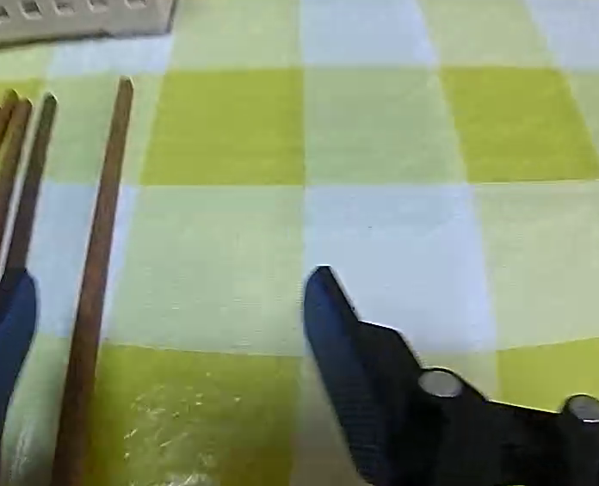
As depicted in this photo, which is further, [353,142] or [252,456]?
[353,142]

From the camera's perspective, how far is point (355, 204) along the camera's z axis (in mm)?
172

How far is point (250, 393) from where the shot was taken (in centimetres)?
14.2

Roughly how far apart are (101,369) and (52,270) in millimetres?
40

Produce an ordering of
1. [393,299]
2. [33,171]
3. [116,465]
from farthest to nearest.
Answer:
1. [33,171]
2. [393,299]
3. [116,465]

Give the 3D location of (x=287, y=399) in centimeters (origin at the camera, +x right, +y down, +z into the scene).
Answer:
(-0.2, 4.2, 14.1)

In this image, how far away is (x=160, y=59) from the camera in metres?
0.209

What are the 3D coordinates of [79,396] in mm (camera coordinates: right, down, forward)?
(-59, 46, 138)

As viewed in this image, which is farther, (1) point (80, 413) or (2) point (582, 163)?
(2) point (582, 163)

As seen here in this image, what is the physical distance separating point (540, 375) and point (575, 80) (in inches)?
5.01

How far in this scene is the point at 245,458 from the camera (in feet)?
0.434

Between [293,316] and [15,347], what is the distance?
80 millimetres

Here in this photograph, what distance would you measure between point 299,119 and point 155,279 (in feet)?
0.255

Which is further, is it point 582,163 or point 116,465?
point 582,163

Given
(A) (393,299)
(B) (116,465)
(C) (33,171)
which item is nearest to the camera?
(B) (116,465)

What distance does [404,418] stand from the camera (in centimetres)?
8.2

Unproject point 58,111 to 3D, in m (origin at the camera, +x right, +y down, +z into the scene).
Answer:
(-0.097, -0.052, 0.195)

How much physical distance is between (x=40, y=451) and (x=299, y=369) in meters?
0.076

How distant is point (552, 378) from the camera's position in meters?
0.141

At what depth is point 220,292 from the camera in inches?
6.16

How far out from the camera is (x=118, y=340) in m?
0.148

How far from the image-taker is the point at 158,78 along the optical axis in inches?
7.98
